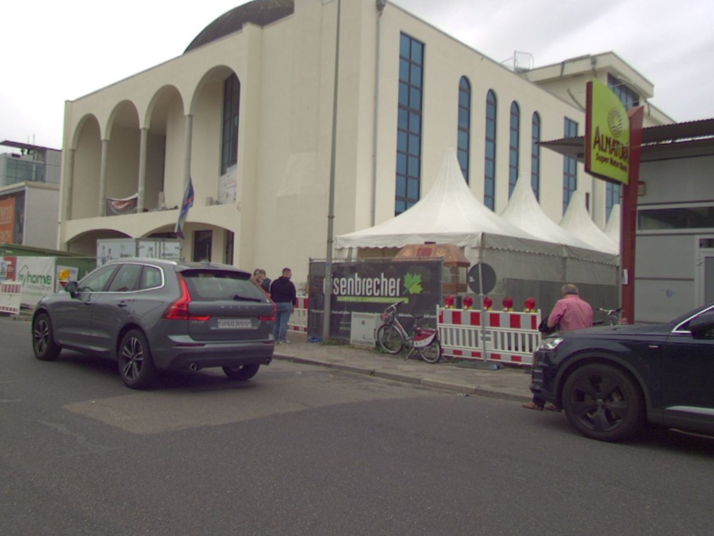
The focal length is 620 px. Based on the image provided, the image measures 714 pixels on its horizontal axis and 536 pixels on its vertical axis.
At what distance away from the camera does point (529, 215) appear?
22909 millimetres

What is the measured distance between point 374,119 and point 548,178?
49.2 ft

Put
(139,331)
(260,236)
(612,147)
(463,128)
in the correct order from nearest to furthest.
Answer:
(139,331) → (612,147) → (260,236) → (463,128)

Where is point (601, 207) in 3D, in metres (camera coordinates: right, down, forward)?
(14.51, -3.58, 38.70)

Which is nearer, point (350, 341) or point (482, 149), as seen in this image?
point (350, 341)

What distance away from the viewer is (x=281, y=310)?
293 inches

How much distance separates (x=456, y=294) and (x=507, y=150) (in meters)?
14.4

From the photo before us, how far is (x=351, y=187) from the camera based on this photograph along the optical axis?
2195 centimetres

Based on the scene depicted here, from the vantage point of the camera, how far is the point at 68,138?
1423 inches

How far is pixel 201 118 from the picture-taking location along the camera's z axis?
1187 inches

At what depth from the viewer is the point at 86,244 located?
37.1 meters

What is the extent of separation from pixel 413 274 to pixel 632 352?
23.9ft

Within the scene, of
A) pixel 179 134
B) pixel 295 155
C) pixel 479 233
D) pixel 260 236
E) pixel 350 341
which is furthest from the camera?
pixel 179 134

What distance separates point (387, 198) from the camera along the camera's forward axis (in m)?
23.2

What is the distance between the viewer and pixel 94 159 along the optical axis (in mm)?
37428

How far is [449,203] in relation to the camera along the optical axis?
61.2 feet

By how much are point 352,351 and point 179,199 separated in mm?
20632

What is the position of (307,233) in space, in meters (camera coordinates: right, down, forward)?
(-1.87, -1.22, 22.64)

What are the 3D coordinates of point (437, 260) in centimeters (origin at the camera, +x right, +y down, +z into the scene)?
(195, -18, 1560)

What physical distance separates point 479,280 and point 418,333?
4.48m

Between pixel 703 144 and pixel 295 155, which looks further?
pixel 295 155

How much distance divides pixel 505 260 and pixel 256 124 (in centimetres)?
1284

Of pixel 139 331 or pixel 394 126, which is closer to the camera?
pixel 139 331
